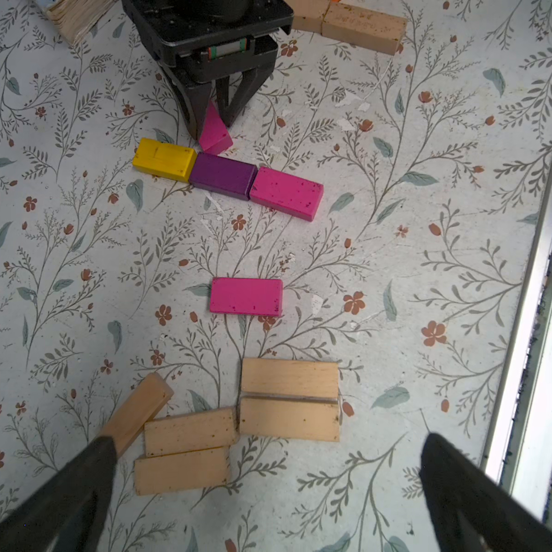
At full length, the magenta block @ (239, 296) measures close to 0.060m.
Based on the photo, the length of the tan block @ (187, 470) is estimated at 0.078m.
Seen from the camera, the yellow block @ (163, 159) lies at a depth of 0.297m.
